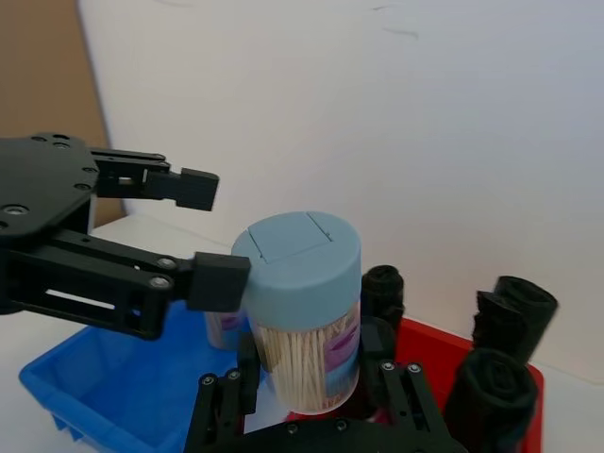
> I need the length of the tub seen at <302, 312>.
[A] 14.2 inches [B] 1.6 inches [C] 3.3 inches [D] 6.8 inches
C
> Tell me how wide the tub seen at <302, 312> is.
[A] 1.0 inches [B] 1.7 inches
B
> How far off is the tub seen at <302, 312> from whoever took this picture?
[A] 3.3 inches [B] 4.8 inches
B
